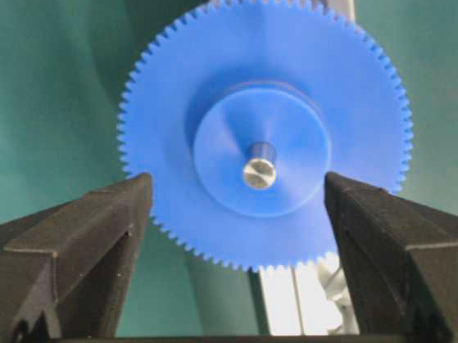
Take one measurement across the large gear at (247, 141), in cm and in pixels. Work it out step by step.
Real span: about 12.4 cm
Endpoints: (160, 224), (364, 32)
Span in the image = sqrt((364 - 160)^2 + (224 - 32)^2) = 280 px
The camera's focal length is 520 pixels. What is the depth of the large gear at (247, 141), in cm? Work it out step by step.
Distance from the camera = focal length * real span / span in the image = 520 * 12.4 / 280 = 23.0 cm
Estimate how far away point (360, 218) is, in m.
0.125
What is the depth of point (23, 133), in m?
0.284
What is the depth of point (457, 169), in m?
0.280
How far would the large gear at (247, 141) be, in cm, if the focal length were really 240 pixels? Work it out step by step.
Distance from the camera = focal length * real span / span in the image = 240 * 12.4 / 280 = 10.6 cm
